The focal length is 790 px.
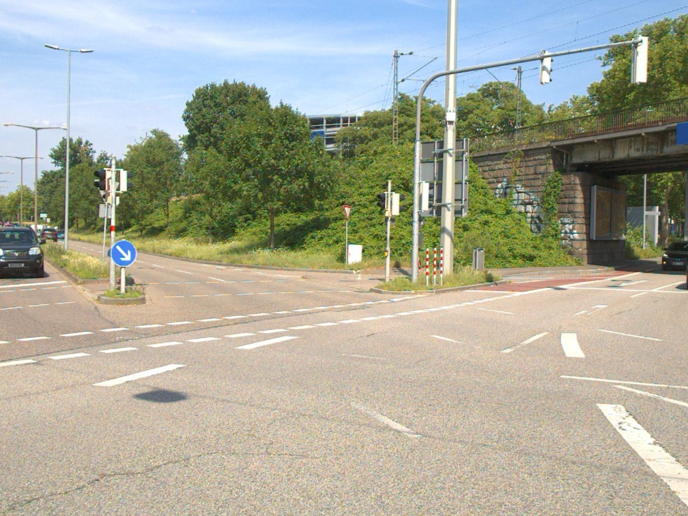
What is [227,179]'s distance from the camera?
4368 cm

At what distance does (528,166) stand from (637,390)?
37660mm

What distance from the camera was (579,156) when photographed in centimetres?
4218

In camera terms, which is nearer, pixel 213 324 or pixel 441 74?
pixel 213 324

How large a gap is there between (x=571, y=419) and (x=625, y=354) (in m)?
4.36

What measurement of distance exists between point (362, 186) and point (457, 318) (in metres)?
36.1

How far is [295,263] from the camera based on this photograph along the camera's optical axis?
38541 mm

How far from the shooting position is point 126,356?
34.1 feet

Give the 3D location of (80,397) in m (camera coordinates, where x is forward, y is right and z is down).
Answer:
(7.90, -2.64, 1.33)

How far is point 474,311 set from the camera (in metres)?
17.1

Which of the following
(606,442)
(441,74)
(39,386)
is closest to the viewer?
(606,442)

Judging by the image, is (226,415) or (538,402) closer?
(226,415)

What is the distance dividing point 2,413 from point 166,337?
509cm

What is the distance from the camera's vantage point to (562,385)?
852cm

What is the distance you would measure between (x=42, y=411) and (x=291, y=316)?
8293 millimetres

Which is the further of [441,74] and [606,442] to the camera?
[441,74]

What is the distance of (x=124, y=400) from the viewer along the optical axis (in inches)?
300

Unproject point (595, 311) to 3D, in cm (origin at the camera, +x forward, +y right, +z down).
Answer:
(1718, 549, 111)

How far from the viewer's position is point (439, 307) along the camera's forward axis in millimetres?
17559

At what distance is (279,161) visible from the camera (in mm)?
42512

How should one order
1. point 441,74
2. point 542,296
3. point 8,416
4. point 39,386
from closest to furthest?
point 8,416
point 39,386
point 542,296
point 441,74

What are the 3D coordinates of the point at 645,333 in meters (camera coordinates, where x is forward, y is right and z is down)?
(13.35, 5.11, 1.21)

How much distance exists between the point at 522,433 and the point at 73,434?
3596mm
